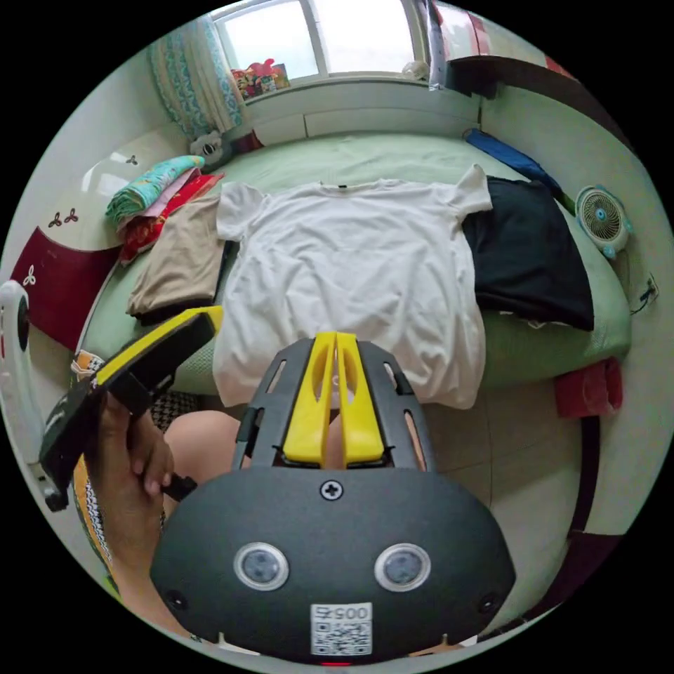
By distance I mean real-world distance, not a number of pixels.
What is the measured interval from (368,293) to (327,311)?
0.221 feet

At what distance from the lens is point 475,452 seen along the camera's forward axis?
0.568m

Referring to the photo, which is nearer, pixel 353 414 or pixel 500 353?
pixel 353 414

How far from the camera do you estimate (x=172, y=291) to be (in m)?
0.324

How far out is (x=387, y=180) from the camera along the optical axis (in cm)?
44.1

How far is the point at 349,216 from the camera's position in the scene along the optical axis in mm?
384

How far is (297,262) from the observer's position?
349 mm

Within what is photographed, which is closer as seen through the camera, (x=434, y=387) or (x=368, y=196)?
(x=434, y=387)

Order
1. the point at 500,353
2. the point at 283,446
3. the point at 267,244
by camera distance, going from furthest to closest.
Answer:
the point at 267,244 → the point at 500,353 → the point at 283,446

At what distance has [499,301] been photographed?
8.73 inches

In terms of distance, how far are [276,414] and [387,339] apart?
222mm

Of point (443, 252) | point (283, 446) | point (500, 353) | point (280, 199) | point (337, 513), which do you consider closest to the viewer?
point (337, 513)

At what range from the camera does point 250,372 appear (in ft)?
1.009

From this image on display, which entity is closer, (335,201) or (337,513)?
(337,513)

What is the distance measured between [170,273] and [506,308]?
2.090 feet

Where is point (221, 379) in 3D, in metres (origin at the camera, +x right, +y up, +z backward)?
(-0.213, -0.067, -0.317)

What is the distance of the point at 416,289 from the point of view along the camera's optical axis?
11.09 inches

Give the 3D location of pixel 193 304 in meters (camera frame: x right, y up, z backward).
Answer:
(-0.302, 0.079, -0.339)

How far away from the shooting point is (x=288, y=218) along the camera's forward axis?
41.7 centimetres

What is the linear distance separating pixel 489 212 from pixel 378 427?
42.9cm

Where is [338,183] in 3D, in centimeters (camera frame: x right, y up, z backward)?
(-0.2, 46.5, -46.9)

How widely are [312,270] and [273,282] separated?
0.238 ft

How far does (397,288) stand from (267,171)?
2.855 ft
